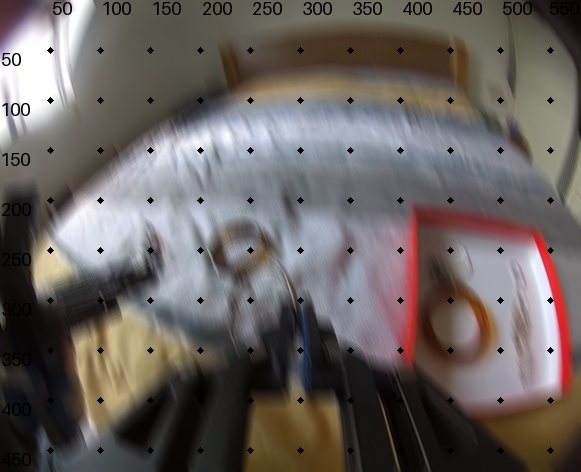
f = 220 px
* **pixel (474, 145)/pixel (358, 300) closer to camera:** pixel (358, 300)
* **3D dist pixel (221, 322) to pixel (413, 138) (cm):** 60.2
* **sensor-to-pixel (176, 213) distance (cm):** 34.7
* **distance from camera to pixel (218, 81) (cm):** 148.3
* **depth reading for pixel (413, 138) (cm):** 48.8
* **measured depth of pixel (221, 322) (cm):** 20.7
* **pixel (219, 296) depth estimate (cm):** 23.0
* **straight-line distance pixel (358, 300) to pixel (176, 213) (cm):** 32.1
